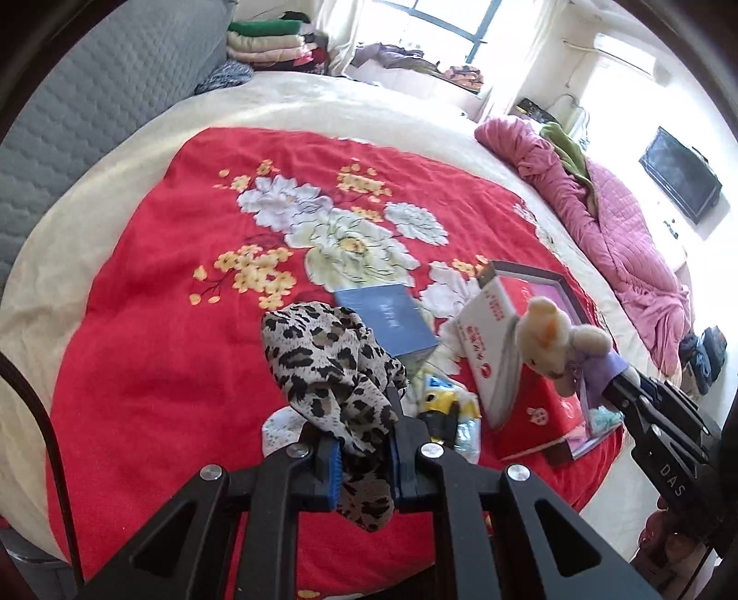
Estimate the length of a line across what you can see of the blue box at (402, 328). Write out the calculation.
Actual size: about 8.4 cm
Opposite edges: (364, 287), (429, 356)
Size in pixels = sqrt((429 - 364)^2 + (356 - 287)^2) = 95 px
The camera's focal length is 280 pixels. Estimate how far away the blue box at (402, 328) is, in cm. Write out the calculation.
Distance from the camera = focal length * actual size / size in pixels = 280 * 8.4 / 95 = 24.8 cm
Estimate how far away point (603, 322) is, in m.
0.471
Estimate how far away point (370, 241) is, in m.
0.383
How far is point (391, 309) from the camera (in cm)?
24.7
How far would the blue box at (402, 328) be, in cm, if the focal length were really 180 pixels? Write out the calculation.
Distance from the camera = focal length * actual size / size in pixels = 180 * 8.4 / 95 = 15.9 cm
